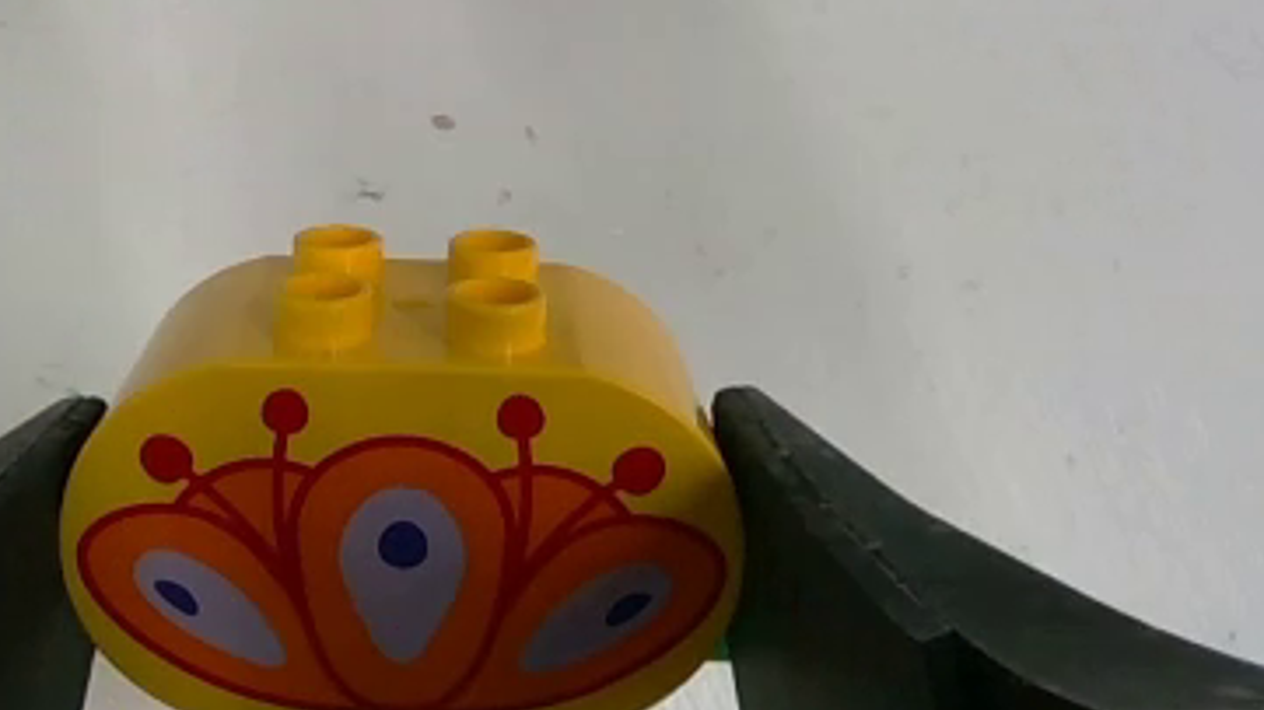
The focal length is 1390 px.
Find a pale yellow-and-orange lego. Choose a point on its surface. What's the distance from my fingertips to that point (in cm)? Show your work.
Where the fingertips would meet: at (413, 427), depth ~ 14.9 cm
Pale yellow-and-orange lego: at (390, 498), depth ~ 12.4 cm
Ahead = object depth - fingertip depth = 12.4 - 14.9 = -2.5 cm
Right of the fingertips ~ -0.1 cm
Down from the fingertips ~ 0.3 cm
Straight-line distance = sqrt(ahead**2 + right**2 + down**2) = sqrt((-2.5)**2 + (-0.1)**2 + 0.3**2) = 2.5 cm
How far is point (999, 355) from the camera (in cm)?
36.1
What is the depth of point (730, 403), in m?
0.14
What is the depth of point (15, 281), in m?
0.32
